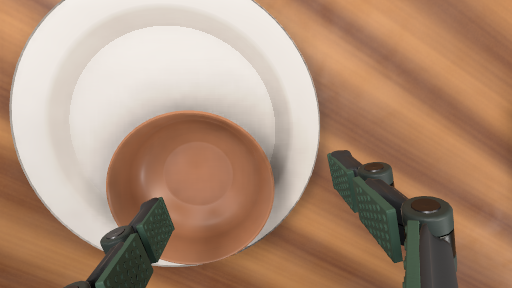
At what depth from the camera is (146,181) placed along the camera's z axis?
0.233m

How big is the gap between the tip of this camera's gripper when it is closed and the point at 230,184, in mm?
79

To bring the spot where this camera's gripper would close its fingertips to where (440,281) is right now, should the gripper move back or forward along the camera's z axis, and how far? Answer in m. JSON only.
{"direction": "back", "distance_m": 0.091}

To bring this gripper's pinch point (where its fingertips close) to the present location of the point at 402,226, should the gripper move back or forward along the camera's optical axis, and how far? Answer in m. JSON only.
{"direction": "back", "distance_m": 0.055}

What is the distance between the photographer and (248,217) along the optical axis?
232mm

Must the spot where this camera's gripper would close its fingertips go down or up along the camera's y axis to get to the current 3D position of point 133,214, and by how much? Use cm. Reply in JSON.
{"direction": "down", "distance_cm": 2.1}

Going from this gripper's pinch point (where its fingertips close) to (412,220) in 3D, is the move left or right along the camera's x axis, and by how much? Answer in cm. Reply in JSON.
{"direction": "right", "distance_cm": 5.8}

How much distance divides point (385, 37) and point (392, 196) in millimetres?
174

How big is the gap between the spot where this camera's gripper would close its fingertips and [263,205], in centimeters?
5.3

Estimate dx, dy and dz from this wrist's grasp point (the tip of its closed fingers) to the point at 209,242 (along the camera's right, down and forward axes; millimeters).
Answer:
(-34, 47, 64)

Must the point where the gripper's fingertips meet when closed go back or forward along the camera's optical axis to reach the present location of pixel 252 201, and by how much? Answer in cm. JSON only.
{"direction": "forward", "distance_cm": 6.7}

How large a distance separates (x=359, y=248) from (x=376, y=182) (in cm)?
18.8

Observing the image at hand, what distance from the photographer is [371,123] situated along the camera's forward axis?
0.255m

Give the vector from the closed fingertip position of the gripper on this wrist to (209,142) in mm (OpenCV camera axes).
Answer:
(-34, -35, 66)

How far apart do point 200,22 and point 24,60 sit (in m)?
0.129

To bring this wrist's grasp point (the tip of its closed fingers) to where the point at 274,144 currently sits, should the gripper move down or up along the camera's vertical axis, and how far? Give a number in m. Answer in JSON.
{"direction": "up", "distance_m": 0.034}

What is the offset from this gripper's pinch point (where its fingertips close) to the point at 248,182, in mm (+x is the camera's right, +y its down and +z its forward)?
(-2, -1, 71)

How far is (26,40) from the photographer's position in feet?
0.711

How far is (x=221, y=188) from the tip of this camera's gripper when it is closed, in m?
0.082

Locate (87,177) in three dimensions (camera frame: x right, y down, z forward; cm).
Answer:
(-14.3, 2.9, 24.0)
